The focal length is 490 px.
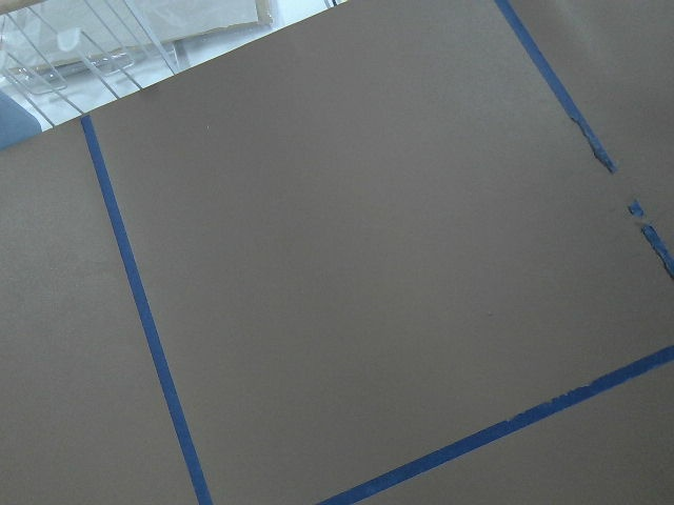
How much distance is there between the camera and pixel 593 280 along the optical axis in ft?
1.275

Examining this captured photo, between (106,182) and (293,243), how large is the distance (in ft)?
0.607

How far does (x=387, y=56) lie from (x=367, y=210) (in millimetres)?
152

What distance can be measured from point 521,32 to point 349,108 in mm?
173

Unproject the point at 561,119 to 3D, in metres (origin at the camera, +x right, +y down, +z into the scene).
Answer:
(0.194, -0.118, 0.423)

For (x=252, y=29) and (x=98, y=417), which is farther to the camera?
(x=252, y=29)

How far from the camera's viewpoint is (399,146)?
0.431 meters

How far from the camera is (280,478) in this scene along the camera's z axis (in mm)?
375

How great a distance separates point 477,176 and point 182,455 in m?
0.332

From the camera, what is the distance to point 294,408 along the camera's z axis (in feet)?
1.267

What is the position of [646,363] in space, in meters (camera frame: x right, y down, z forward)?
(0.234, 0.082, 0.370)

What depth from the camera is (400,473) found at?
1.208ft

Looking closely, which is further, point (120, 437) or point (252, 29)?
point (252, 29)

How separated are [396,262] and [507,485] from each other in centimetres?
18.6

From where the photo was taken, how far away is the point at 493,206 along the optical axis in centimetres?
41.1

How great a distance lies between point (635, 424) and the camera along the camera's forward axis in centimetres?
36.1

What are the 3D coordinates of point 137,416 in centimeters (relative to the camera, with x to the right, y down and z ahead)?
(-16.2, 13.0, 39.6)

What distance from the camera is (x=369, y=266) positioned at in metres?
0.408

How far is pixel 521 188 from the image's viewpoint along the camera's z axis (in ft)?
1.352

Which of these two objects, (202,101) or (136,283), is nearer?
(136,283)

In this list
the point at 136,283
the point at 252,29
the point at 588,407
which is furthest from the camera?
the point at 252,29

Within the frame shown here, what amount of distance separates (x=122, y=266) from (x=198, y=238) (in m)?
0.071

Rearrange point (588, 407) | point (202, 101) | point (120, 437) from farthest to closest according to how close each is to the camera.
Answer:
point (202, 101) > point (120, 437) > point (588, 407)
